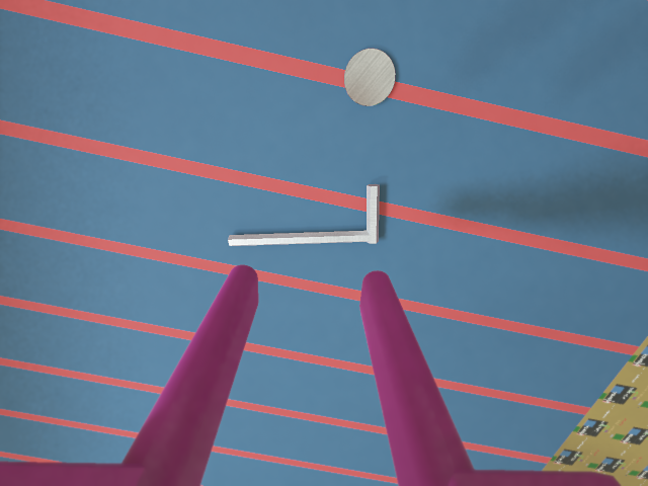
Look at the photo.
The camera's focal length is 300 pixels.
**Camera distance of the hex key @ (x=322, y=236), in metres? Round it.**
About 0.16 m

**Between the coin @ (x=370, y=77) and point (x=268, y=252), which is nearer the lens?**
The coin @ (x=370, y=77)

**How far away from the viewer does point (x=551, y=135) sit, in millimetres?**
About 143 mm

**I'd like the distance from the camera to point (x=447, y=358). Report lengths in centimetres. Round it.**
About 20 cm

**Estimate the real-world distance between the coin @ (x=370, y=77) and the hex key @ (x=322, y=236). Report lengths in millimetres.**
About 79 mm

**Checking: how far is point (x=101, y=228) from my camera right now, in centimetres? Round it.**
About 17 cm

